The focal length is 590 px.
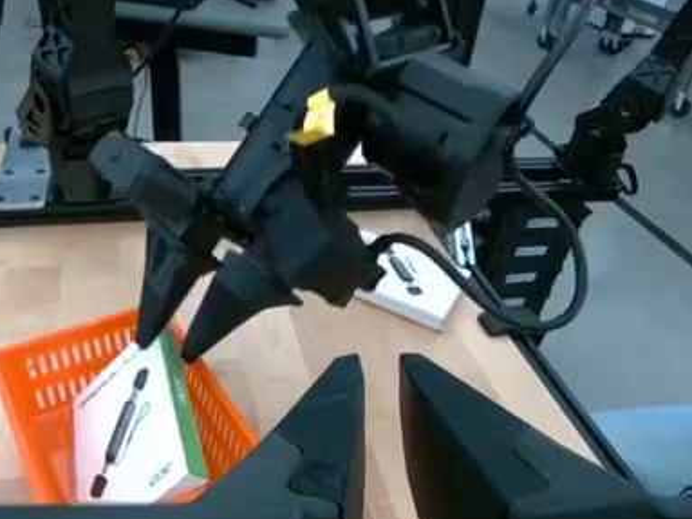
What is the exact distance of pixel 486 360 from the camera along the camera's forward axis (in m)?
0.48

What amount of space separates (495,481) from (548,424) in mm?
409

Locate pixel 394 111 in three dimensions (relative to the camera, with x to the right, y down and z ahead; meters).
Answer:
(0.023, -0.071, 0.284)

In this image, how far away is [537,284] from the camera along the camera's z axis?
2.591 feet

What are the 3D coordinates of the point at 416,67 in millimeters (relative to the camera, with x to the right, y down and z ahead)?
(33, -92, 283)

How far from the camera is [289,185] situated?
30.4cm

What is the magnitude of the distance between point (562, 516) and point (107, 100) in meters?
0.54

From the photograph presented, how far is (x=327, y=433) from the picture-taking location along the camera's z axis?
7.3 cm

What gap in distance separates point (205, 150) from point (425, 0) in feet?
1.47

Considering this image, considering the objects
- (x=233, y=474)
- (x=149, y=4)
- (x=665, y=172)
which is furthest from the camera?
(x=665, y=172)

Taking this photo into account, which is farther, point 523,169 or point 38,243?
point 523,169

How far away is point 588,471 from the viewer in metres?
0.06

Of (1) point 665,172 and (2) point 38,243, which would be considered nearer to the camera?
(2) point 38,243

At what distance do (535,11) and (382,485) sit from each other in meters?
5.46

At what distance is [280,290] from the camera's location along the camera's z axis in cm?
32.2

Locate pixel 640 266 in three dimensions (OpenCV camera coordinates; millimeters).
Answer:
(1135, 28, 2297)

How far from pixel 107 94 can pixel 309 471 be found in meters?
0.52

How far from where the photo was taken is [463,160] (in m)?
0.27

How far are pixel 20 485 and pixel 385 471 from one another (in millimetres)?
224

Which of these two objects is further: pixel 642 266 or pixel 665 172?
pixel 665 172

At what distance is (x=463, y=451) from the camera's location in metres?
0.07

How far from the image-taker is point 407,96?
283 mm

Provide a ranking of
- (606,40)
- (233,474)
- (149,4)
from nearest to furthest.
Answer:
(233,474), (149,4), (606,40)
